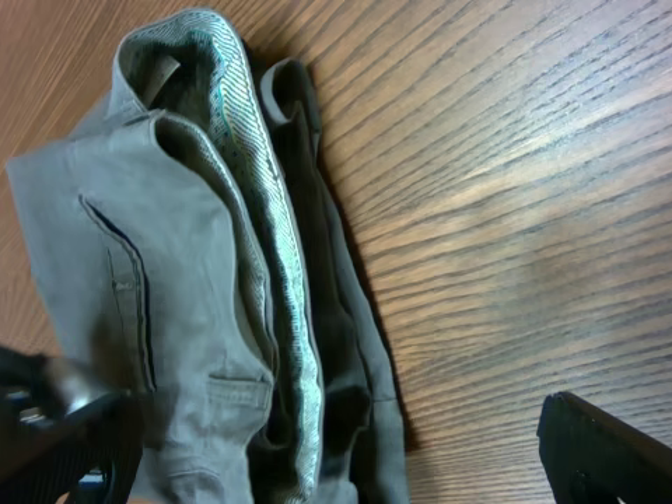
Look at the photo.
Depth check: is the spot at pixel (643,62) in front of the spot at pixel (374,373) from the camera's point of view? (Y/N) Y
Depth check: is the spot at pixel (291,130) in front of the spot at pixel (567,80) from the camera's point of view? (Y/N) N
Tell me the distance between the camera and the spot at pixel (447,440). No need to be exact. 23 centimetres
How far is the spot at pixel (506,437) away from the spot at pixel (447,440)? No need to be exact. 3 centimetres
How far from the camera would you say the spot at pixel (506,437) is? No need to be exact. 21 centimetres
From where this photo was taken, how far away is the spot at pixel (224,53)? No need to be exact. 21 centimetres
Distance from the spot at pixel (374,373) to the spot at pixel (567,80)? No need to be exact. 16 centimetres
